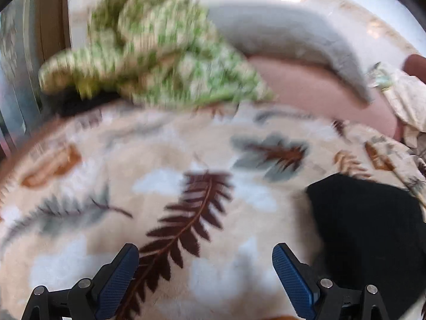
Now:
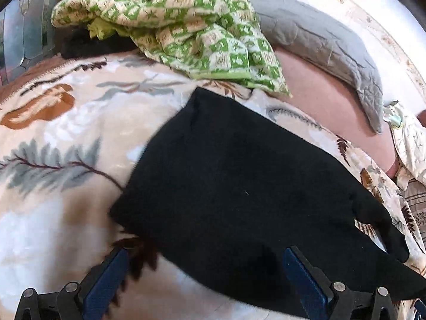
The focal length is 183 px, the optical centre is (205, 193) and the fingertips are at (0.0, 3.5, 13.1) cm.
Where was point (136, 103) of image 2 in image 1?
[132, 146]
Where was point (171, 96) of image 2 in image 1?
[160, 134]
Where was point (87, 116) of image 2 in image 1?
[95, 167]
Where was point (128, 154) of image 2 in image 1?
[134, 189]
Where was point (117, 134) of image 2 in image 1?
[121, 175]
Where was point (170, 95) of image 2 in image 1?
[159, 134]
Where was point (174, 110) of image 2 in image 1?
[167, 144]
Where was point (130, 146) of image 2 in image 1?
[133, 182]
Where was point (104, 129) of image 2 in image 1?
[110, 173]
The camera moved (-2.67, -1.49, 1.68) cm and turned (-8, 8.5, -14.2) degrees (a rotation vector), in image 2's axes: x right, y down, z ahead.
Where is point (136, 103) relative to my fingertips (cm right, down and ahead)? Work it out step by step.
Match in image 1: (132, 146)
Lens distortion: too large to triangulate
Depth by eye ≈ 15.6 cm
Right of the camera ≈ -6.8 cm
Down from the camera ≈ -8.9 cm
From the fingertips = (right, down, depth) − fingertips = (-6.8, -8.9, 15.6) − (0.0, 3.5, 13.1) = (-6.8, -12.4, 2.5) cm
Would closing now pinch that exact spot? no
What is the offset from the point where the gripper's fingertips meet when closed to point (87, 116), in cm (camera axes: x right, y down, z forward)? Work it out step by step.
Match in image 1: (95, 167)
Lens distortion: too large to triangulate
Depth by eye ≈ 17.5 cm
Right of the camera ≈ -14.3 cm
Down from the camera ≈ -9.3 cm
From the fingertips = (right, down, depth) − fingertips = (-14.3, -9.3, 17.5) − (0.0, 3.5, 13.1) = (-14.3, -12.8, 4.4) cm
Would closing now pinch that exact spot? no
